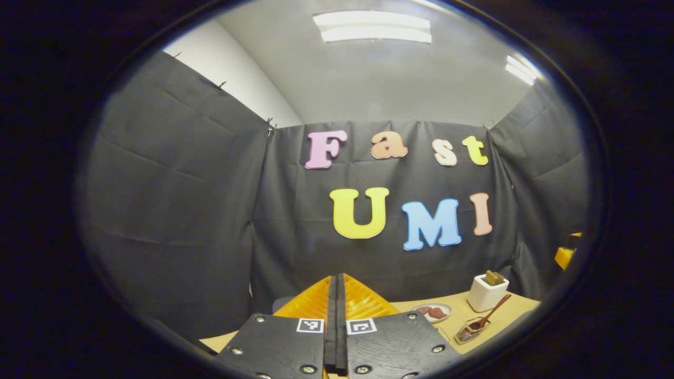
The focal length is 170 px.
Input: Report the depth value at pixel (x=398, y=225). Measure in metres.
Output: about 0.862 m
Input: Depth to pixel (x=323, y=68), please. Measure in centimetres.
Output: about 185.6 cm
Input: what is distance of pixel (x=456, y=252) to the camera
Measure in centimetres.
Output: about 72.0 cm
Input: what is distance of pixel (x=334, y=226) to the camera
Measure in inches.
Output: about 36.6 in
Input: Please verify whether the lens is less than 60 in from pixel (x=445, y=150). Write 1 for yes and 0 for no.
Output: 1
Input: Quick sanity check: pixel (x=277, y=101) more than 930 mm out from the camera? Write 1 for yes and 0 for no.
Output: 1
